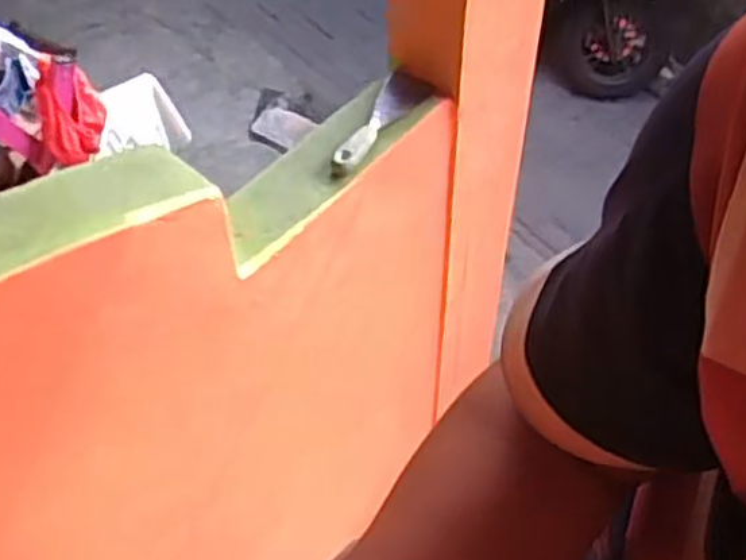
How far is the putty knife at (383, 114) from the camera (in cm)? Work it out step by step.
Opposite edges: (333, 173), (428, 84)
True span across the view ≈ 15.8 cm
Apparent span = √((428 − 333)² + (173 − 84)²) = 130 px
Focal length ≈ 910 px
Distance = focal length × true span / apparent span = 910 × 15.8 / 130 = 110.6 cm
